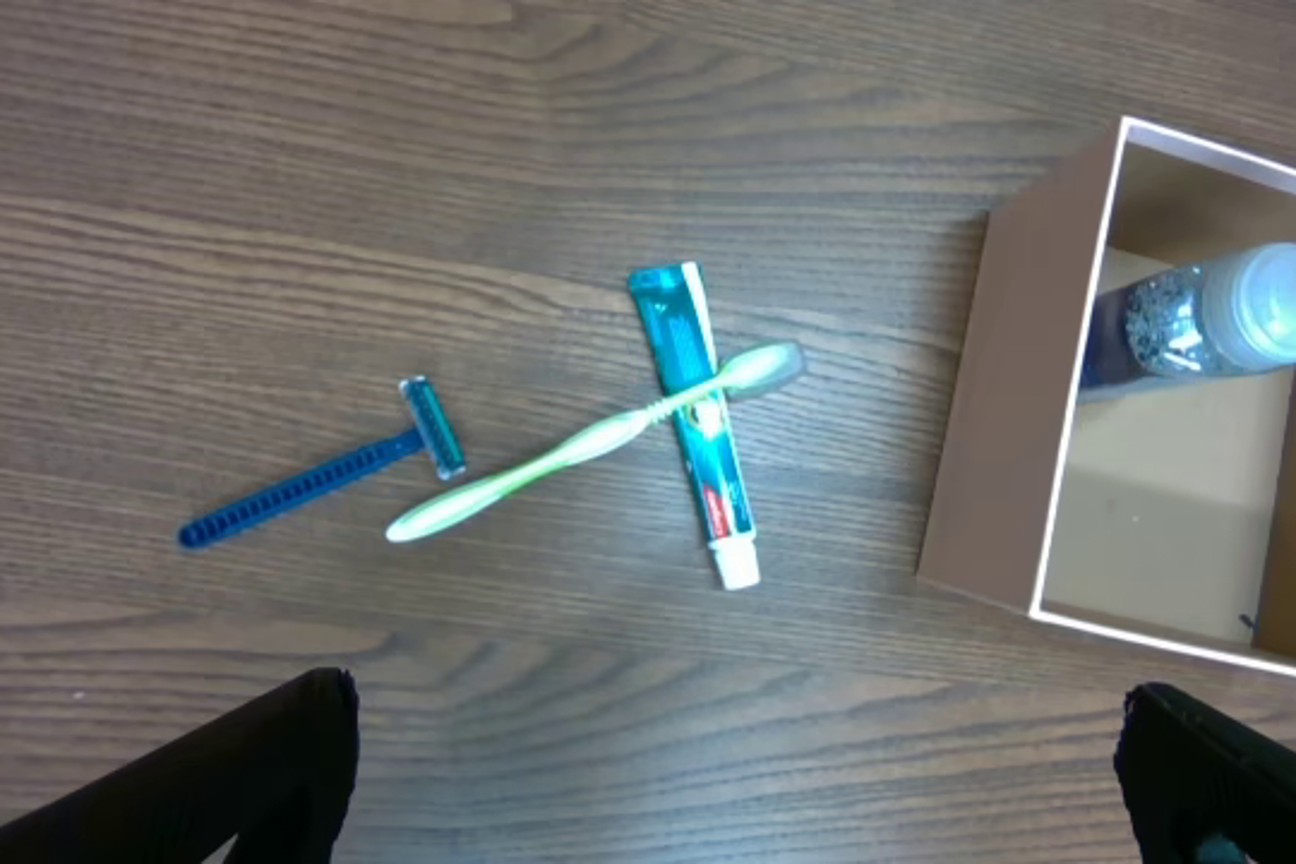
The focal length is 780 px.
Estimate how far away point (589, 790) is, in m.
0.336
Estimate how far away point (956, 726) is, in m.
0.365
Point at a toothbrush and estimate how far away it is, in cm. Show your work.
Pixel: (766, 368)
Opposite edges: (388, 528), (801, 352)
Apparent size = √((801 − 388)² + (528 − 352)²) = 449 px
Physical size ≈ 18.9 cm
Depth = focal length × physical size ÷ apparent size = 780 × 18.9 ÷ 449 = 32.8 cm
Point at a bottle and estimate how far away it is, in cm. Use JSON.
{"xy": [1239, 313], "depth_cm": 25.4}
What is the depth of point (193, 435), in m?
0.319
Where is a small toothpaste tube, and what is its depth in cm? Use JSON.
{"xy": [663, 286], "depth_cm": 34.9}
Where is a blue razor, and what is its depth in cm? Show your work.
Pixel: (430, 435)
Opposite edges: (189, 549), (446, 420)
Apparent size = √((446 − 189)² + (549 − 420)²) = 288 px
Physical size ≈ 11.3 cm
Depth = focal length × physical size ÷ apparent size = 780 × 11.3 ÷ 288 = 30.6 cm
